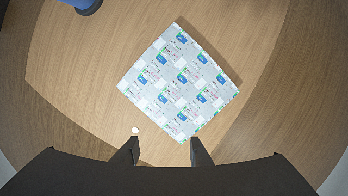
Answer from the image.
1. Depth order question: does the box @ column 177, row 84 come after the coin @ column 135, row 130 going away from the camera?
no
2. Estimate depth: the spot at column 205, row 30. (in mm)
278mm
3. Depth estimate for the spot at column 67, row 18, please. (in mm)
265mm
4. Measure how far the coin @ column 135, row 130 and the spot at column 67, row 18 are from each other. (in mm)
386mm
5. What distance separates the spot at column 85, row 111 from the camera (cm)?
33.7cm
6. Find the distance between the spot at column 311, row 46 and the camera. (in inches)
30.7in
